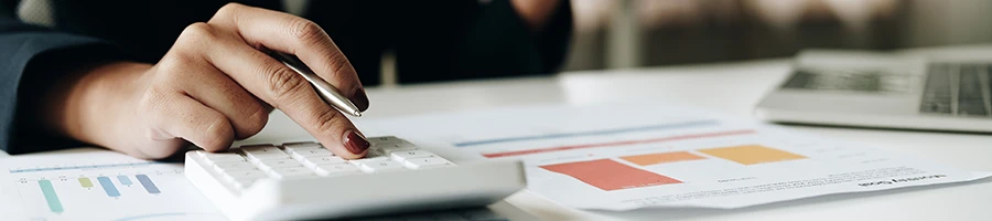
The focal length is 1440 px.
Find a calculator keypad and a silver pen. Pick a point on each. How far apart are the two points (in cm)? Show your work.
Calculator keypad: pixel (314, 160), depth ≈ 61.0 cm
Silver pen: pixel (317, 83), depth ≈ 65.7 cm
Offset across the image ≈ 3.4 cm
Depth offset = 65.7 − 61.0 = 4.7 cm
Distance = √(offset across the image² + depth offset²) = √(3.4² + 4.7²) = 5.8 cm
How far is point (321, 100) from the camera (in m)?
0.653
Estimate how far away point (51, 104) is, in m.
0.767
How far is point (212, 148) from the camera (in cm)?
64.7
